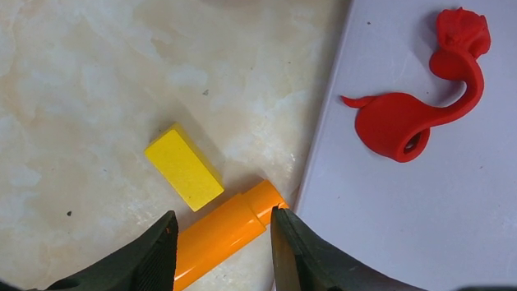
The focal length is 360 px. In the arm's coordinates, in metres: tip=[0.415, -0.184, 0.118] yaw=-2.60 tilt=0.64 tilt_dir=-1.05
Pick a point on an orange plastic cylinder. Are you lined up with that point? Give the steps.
Orange plastic cylinder: at (232, 225)
Where the gripper would land, going straight down: (226, 167)
Gap right in the picture ~ 0.003 m
Gap up in the picture ~ -0.032 m
Picture right, in the arm's axes = (cos(yaw), sin(yaw)) = (cos(-2.60), sin(-2.60)) = (-0.857, -0.516)
Picture up, in the arm's axes = (-sin(yaw), cos(yaw)) = (0.516, -0.857)
Move = gap right * picture right + gap up * picture up = 0.003 * (-0.857, -0.516) + (-0.032) * (0.516, -0.857) = (-0.019, 0.026) m
Target = tip + move = (0.415, -0.184) + (-0.019, 0.026) = (0.396, -0.158) m
Length of the move = sqrt((-0.019)**2 + 0.026**2) = 0.032 m
Lined up (within 0.02 m)? 0.032 >= 0.02, so no
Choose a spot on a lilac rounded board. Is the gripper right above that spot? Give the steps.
Lilac rounded board: at (452, 219)
Where the gripper would land, going straight down: (226, 167)
Gap right in the picture ~ 0.168 m
Gap up in the picture ~ -0.041 m
Picture right, in the arm's axes = (cos(yaw), sin(yaw)) = (cos(-2.60), sin(-2.60)) = (-0.857, -0.516)
Picture up, in the arm's axes = (-sin(yaw), cos(yaw)) = (0.516, -0.857)
Move = gap right * picture right + gap up * picture up = 0.168 * (-0.857, -0.516) + (-0.041) * (0.516, -0.857) = (-0.165, -0.052) m
Target = tip + move = (0.415, -0.184) + (-0.165, -0.052) = (0.250, -0.236) m
Length of the move = sqrt((-0.165)**2 + (-0.052)**2) = 0.173 m
Lined up (within 0.02 m)? 0.173 >= 0.02, so no
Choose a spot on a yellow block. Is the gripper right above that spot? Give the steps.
Yellow block: at (173, 154)
Where the gripper would land, going straight down: (226, 167)
Gap right in the picture ~ -0.033 m
Gap up in the picture ~ 0.014 m
Picture right, in the arm's axes = (cos(yaw), sin(yaw)) = (cos(-2.60), sin(-2.60)) = (-0.857, -0.516)
Picture up, in the arm's axes = (-sin(yaw), cos(yaw)) = (0.516, -0.857)
Move = gap right * picture right + gap up * picture up = -0.033 * (-0.857, -0.516) + 0.014 * (0.516, -0.857) = (0.036, 0.005) m
Target = tip + move = (0.415, -0.184) + (0.036, 0.005) = (0.451, -0.179) m
Length of the move = sqrt(0.036**2 + 0.005**2) = 0.036 m
Lined up (within 0.02 m)? 0.036 >= 0.02, so no
